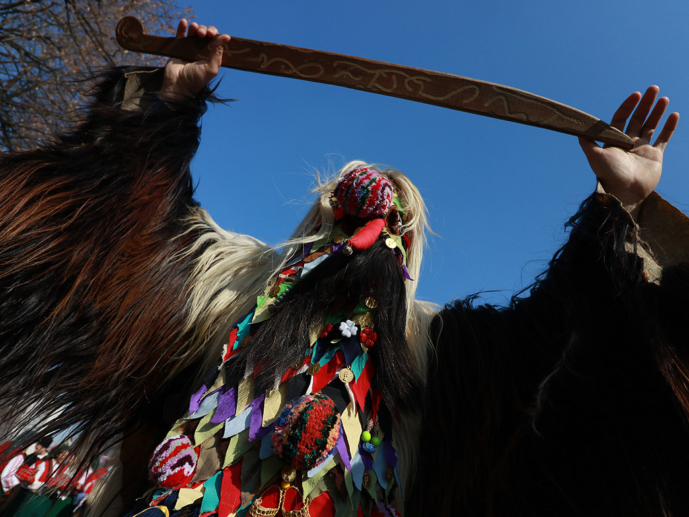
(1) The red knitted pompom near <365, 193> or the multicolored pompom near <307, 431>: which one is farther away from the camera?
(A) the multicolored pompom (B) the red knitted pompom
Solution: B
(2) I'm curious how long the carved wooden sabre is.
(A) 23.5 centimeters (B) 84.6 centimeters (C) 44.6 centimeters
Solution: B
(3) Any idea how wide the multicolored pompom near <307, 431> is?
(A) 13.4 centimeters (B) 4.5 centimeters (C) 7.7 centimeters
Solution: C
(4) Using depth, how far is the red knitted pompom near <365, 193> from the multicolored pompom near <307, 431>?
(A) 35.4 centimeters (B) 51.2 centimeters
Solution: A
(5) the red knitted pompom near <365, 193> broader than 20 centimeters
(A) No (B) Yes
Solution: A
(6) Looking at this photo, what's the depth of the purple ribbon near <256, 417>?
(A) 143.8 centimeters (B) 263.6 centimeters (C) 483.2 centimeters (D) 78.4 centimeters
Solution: D
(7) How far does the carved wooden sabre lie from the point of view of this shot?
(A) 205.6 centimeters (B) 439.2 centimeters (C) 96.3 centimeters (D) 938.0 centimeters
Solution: C
